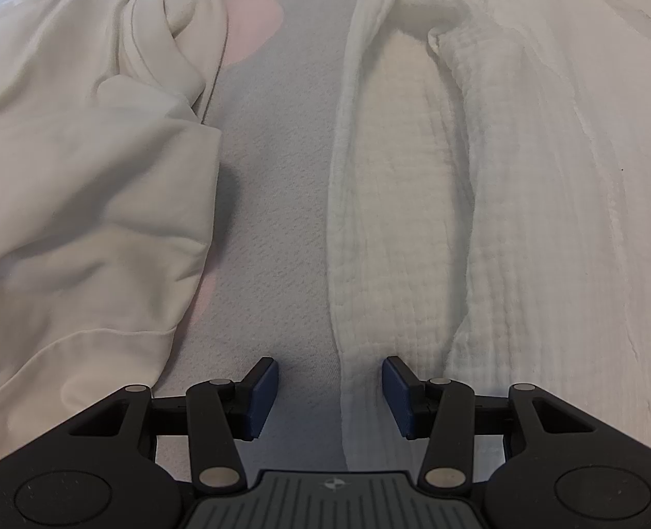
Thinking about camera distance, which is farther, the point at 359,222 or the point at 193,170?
the point at 359,222

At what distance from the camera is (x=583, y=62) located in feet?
0.602

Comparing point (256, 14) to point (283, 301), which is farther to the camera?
point (256, 14)

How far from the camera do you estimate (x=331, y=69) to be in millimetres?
187

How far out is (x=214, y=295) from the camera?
16.7 cm

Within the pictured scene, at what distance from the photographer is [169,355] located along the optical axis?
0.163 meters

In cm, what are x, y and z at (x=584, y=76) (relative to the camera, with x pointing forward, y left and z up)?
(18.0, -16.0, 11.8)

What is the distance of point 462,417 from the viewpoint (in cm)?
8.0

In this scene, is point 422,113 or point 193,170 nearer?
point 193,170

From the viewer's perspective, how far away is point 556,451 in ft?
0.194

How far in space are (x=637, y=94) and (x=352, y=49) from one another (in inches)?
7.70

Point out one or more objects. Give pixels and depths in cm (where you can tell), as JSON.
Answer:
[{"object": "textured white garment", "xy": [511, 176]}, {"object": "grey bedsheet", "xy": [275, 218], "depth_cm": 17.2}, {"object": "smooth cream garment", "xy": [58, 176], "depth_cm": 11.5}]

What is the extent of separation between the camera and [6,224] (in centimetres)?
10.7

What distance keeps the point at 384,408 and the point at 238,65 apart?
18.8cm

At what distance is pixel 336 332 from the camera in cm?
16.0

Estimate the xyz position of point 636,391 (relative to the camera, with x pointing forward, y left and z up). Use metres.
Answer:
(0.143, -0.159, -0.064)

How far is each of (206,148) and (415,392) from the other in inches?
4.66

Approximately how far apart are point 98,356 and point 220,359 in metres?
0.059
